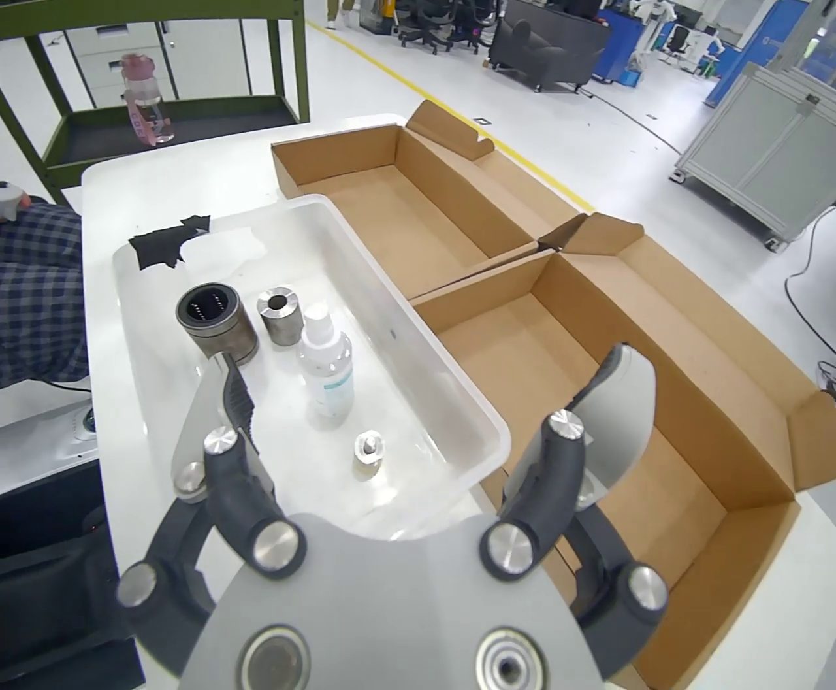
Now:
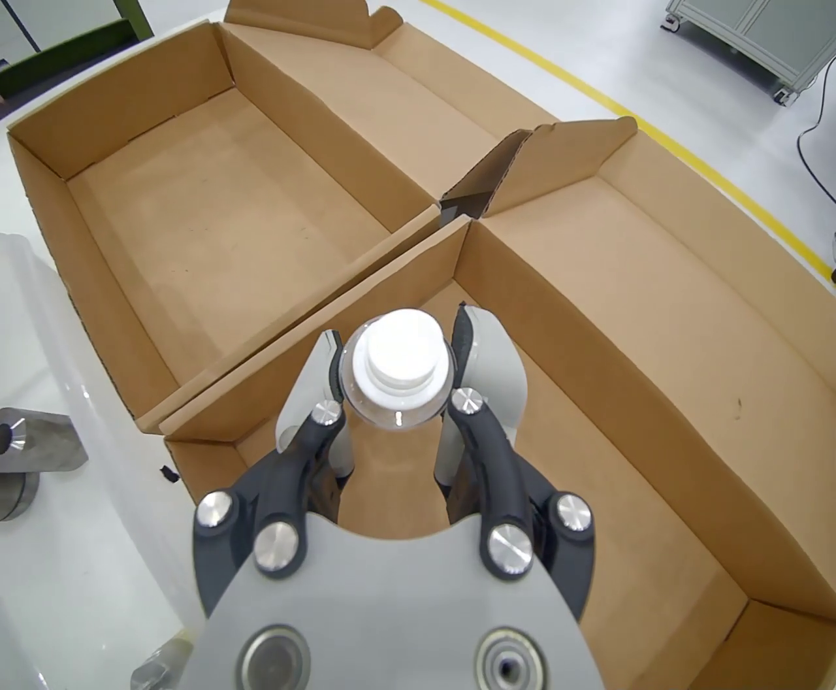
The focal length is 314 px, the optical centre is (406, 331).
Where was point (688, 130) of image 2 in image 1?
[686, 260]
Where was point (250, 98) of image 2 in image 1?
[403, 172]
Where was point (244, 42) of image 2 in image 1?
[418, 140]
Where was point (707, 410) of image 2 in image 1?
[684, 367]
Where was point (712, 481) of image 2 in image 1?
[690, 410]
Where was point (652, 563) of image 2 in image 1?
[656, 476]
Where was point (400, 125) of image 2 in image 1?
[508, 203]
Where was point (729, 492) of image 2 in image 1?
[700, 416]
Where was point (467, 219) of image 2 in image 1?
[552, 251]
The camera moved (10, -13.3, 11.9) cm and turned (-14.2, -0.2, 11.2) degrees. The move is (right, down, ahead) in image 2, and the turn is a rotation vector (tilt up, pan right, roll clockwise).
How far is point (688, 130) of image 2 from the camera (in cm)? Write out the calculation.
Same point in image 1: (686, 260)
Lens distortion: too large to triangulate
Depth ≈ 126.4 cm
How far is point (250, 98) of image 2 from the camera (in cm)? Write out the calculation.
Same point in image 1: (403, 172)
Lens distortion: too large to triangulate
Depth ≈ 31.7 cm
